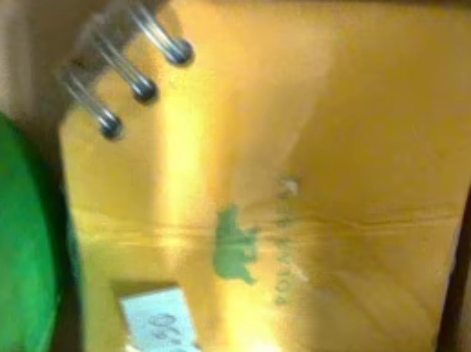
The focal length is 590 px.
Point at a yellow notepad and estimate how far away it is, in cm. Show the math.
Location: (267, 203)
Edge pixels: (71, 215), (456, 233)
Size in pixels = sqrt((456 - 71)**2 + (233 - 215)**2) = 385 px
Actual size ~ 7.4 cm
Depth = focal length * actual size / size in pixels = 590 * 7.4 / 385 = 11.3 cm
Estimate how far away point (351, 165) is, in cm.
10.9
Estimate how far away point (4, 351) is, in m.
0.090
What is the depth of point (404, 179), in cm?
11.2
